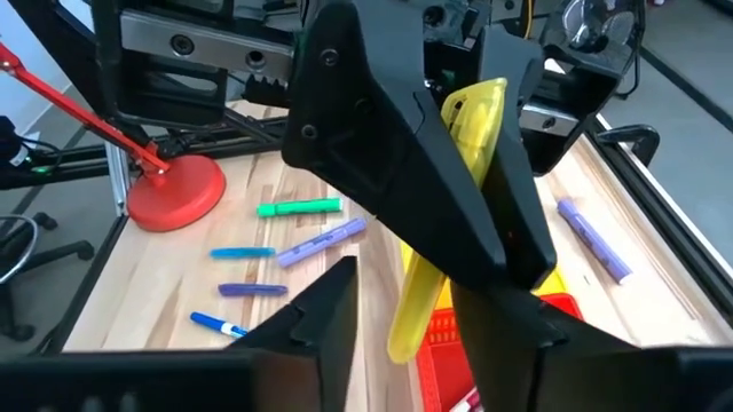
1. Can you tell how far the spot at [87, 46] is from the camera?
490 millimeters
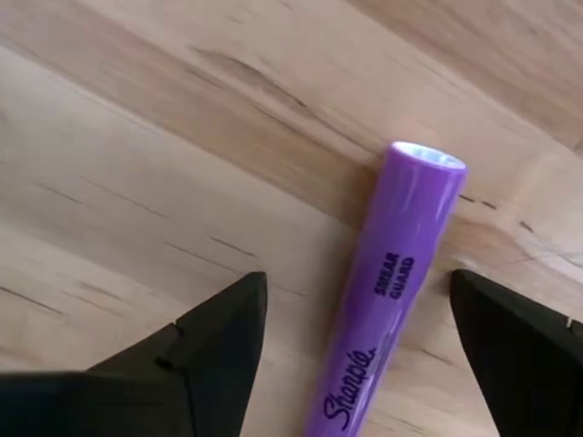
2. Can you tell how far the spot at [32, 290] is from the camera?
114 millimeters
